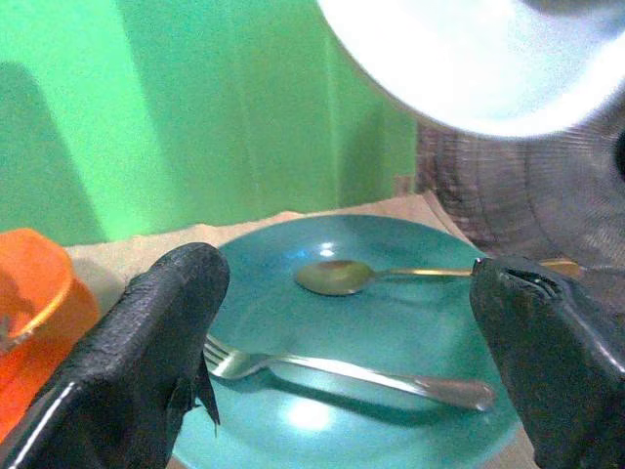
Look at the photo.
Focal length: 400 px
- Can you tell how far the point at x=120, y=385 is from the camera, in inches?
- 2.3 inches
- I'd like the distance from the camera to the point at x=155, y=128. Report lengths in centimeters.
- 35.3 centimeters
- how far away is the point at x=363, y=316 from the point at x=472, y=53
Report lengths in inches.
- 6.2 inches
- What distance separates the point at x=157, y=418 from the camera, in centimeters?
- 6.7 centimeters
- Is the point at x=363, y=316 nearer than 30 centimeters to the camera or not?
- yes
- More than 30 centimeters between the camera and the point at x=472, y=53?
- no
